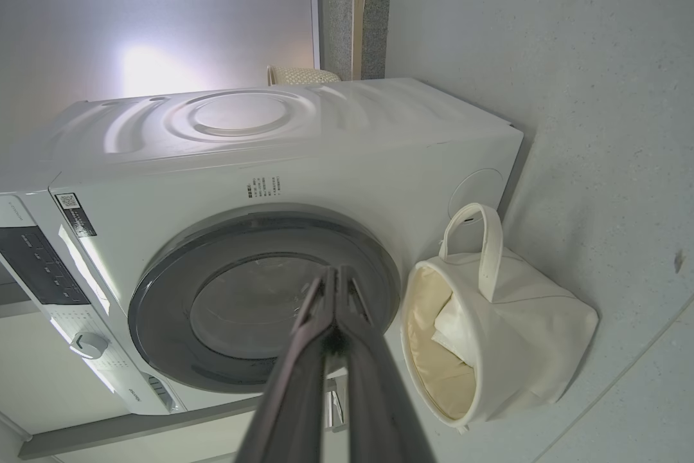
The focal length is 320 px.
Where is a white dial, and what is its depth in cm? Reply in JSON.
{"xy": [89, 344], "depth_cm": 50.8}
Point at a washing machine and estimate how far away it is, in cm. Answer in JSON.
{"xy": [166, 213], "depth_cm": 44.1}
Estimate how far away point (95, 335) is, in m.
0.512
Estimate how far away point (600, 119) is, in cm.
37.6
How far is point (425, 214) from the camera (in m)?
0.537
